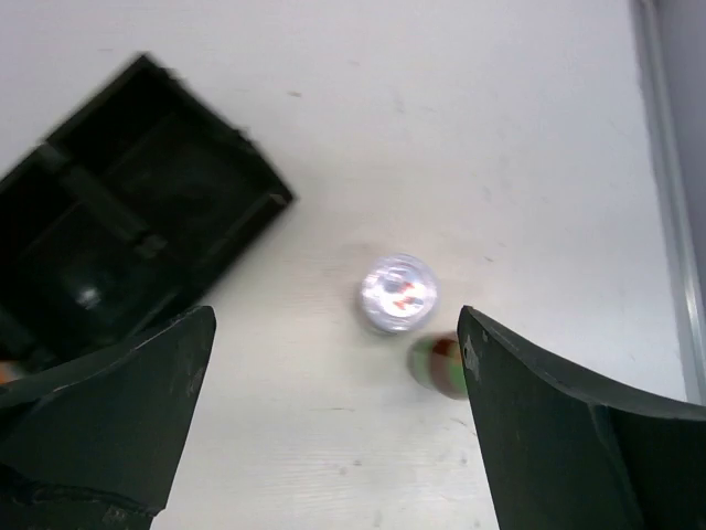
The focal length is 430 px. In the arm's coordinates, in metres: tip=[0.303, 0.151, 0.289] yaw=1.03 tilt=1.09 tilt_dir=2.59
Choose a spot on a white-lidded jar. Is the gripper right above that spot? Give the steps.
White-lidded jar: at (398, 293)
Where the gripper would land: (341, 346)
Offset right in the picture ≈ 0.044 m
Offset up in the picture ≈ 0.038 m
Picture right, in the arm's axes = (cos(yaw), sin(yaw)) = (cos(1.03), sin(1.03)) = (0.515, 0.857)
Picture up, in the arm's axes = (-sin(yaw), cos(yaw)) = (-0.857, 0.515)
Move = offset right × picture right + offset up × picture up = 0.044 × (0.515, 0.857) + 0.038 × (-0.857, 0.515) = (-0.010, 0.057) m
Target = tip + move = (0.303, 0.151) + (-0.010, 0.057) = (0.293, 0.208) m
Length of the move = √((-0.010)² + 0.057²) = 0.058 m
Lined up (within 0.02 m)? 0.058 ≥ 0.02, so no
